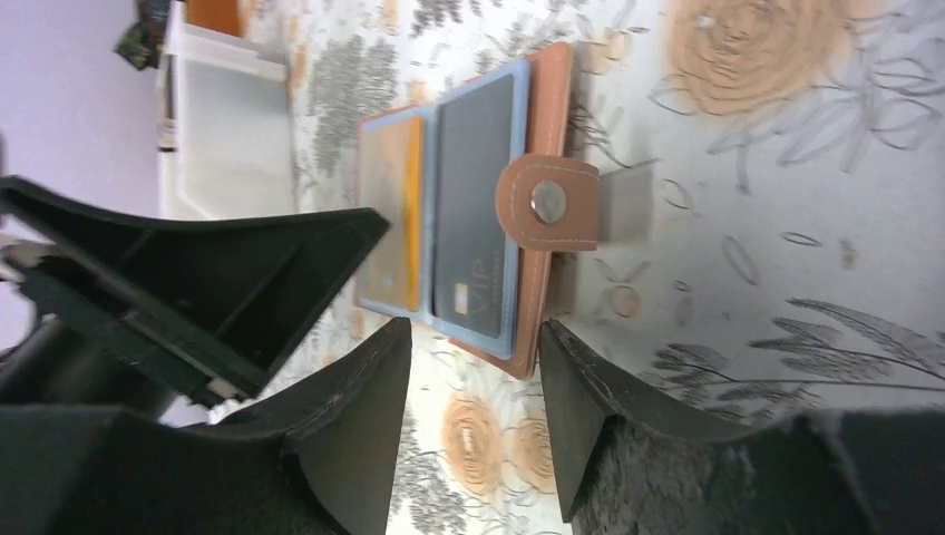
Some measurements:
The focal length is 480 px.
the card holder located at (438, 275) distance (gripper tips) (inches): 2.0
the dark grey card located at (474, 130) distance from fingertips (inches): 2.9
